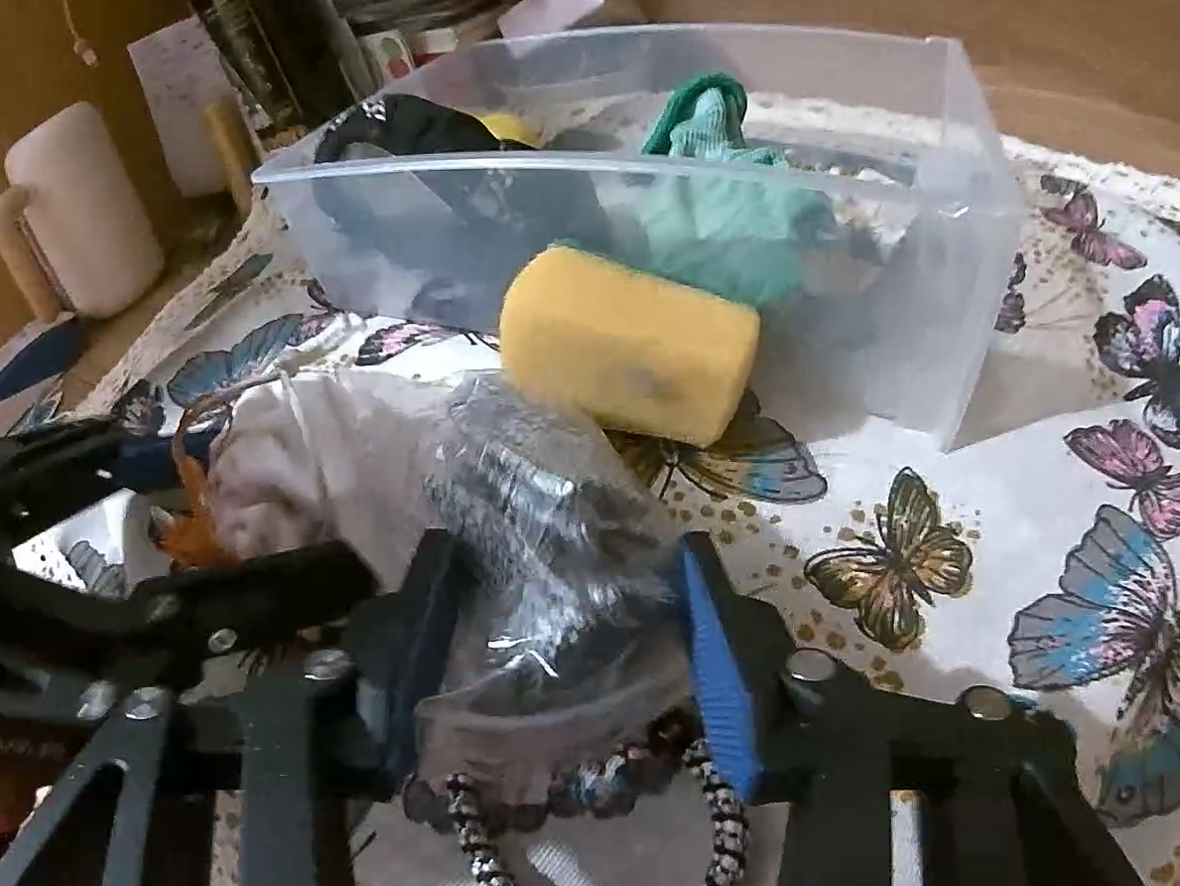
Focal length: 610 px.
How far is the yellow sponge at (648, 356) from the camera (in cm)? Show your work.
Actual span: about 6.3 cm
Edges: (502, 308), (744, 388)
Apparent span = sqrt((744 - 502)^2 + (388 - 308)^2) = 255 px
Depth = focal length * actual span / apparent span = 610 * 6.3 / 255 = 15.1 cm
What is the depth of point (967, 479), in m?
0.14
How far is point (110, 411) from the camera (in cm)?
23.4
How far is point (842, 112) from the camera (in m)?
0.25
